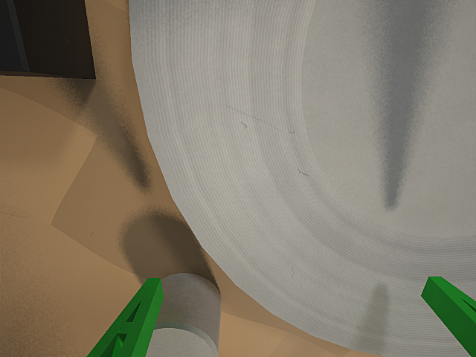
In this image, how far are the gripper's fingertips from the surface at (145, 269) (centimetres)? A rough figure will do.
7 cm.
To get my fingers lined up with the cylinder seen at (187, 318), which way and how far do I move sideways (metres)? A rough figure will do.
0.04 m to the left.
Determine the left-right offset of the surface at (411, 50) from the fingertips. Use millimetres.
36 mm to the right.
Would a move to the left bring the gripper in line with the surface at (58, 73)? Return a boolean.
True
